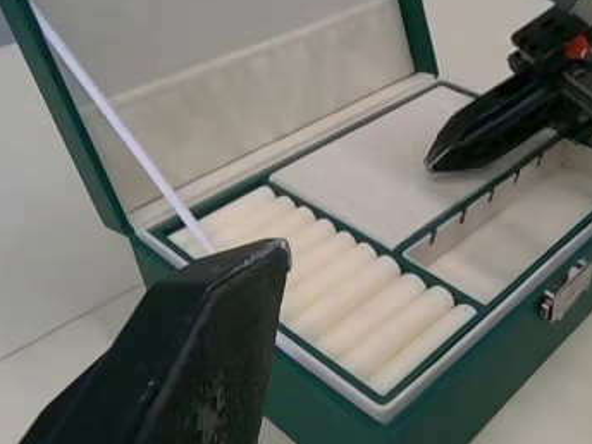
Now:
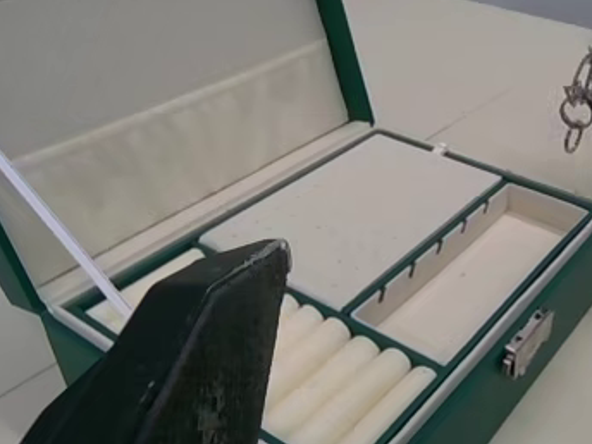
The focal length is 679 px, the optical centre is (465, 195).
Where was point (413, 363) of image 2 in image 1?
[456, 301]
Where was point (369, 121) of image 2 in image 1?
[433, 73]
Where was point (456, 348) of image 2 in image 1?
[498, 290]
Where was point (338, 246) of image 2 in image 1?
[395, 190]
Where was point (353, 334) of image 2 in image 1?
[403, 271]
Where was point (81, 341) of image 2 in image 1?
[163, 262]
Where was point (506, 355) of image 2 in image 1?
[545, 300]
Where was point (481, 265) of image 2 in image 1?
[530, 216]
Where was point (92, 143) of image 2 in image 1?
[177, 85]
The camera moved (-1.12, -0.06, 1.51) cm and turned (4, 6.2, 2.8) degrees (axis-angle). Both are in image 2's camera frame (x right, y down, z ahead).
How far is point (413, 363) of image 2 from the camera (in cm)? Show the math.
Same point in image 1: (456, 301)
Lens distortion: small
With the camera's turn undone = (456, 301) rotated by (-4, -6.2, -2.8) degrees = (388, 353)
Shift in x = 388 - 413 = -25 px
Pixels from centre = 388 - 465 = -77 px
Depth = (focal length * move right - pixels from centre * move ahead) / shift = (679 * (-1.12) - (-77) * 1.51) / (-25) = (-760.48 - (-116.27)) / (-25) = -644.21 / (-25) = 25.8 cm
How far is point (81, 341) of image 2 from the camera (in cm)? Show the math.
Same point in image 1: (163, 262)
Lens distortion: small
With the camera's turn undone = (163, 262) rotated by (-4, -6.2, -2.8) degrees = (72, 333)
Shift in x = 72 - 81 = -9 px, too small to triangulate
Estimated depth ≈ 26.5 cm
